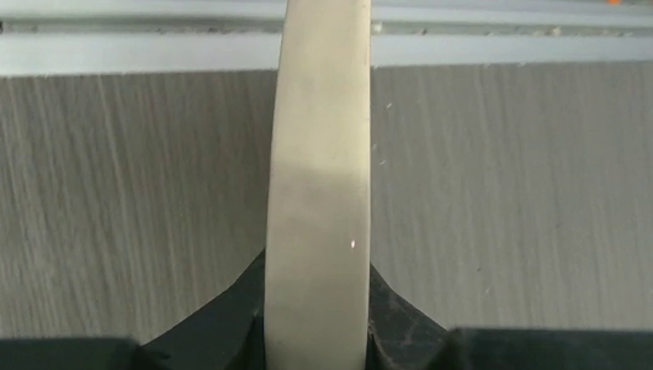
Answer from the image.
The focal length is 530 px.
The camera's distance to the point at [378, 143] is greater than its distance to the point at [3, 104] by 8.9 cm.
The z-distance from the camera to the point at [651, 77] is 44.0 cm.
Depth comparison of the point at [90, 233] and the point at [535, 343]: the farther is the point at [90, 233].
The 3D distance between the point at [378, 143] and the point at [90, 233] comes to 15.8 cm.
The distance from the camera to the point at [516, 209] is 35.4 cm.
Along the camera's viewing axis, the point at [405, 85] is 31.5 cm out.
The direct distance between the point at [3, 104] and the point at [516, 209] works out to 29.8 cm.
